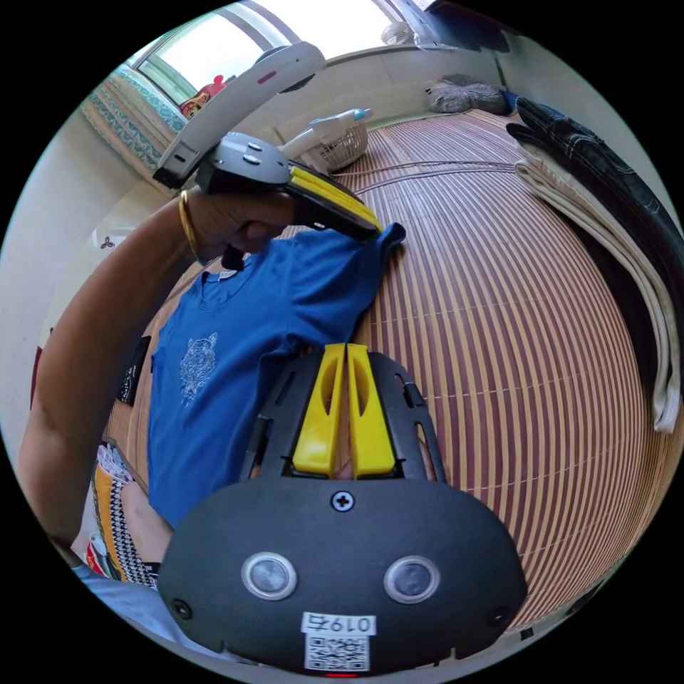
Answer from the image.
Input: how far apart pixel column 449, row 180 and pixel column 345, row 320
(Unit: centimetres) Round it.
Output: 51
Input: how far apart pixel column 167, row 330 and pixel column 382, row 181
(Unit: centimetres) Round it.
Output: 103
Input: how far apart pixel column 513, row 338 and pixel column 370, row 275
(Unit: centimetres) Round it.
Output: 26
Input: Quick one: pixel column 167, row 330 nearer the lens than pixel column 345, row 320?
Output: No.
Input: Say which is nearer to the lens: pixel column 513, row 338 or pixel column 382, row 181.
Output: pixel column 513, row 338
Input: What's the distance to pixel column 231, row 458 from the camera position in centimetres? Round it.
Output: 34
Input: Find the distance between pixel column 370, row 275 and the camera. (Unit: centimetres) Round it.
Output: 35
